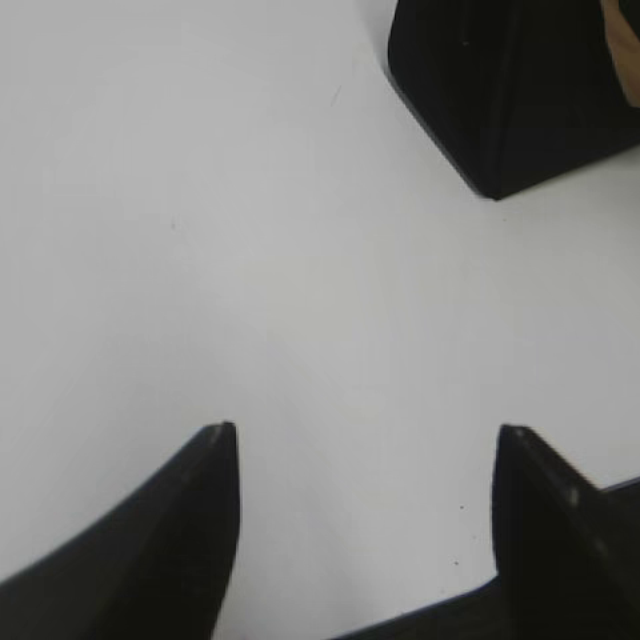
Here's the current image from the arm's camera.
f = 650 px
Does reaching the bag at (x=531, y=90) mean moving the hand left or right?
Right
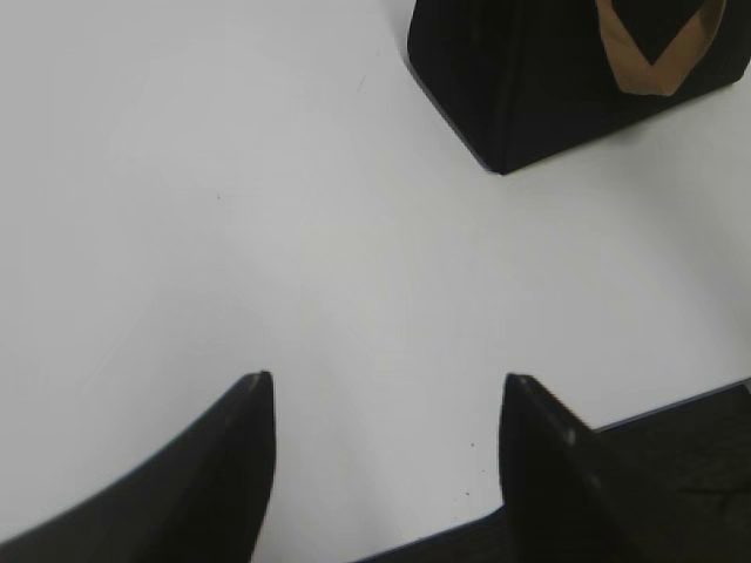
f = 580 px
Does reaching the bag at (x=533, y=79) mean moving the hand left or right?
Right
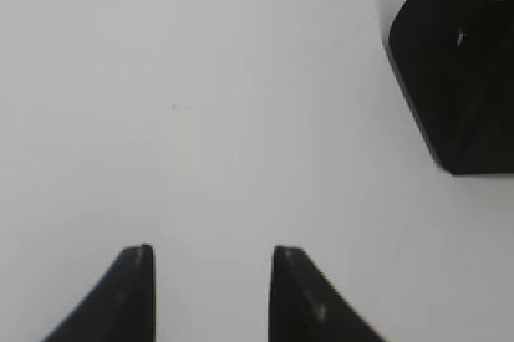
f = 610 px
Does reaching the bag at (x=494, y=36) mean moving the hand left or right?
Right
